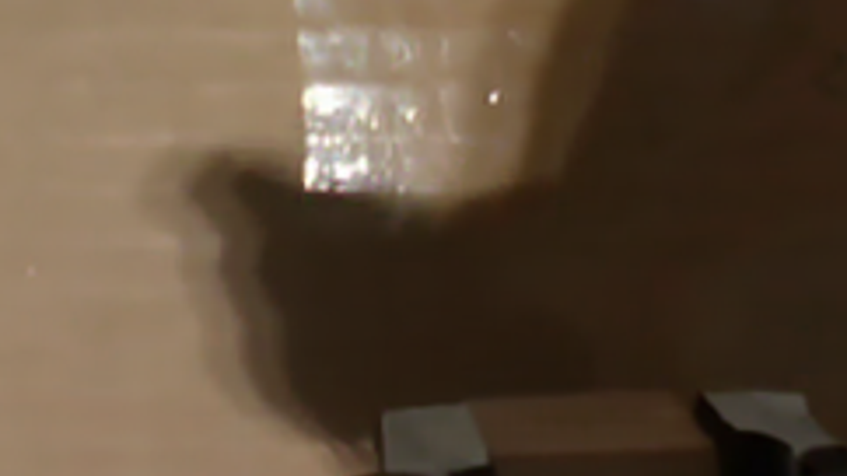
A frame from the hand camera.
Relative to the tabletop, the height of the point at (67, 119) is 0.000 meters.
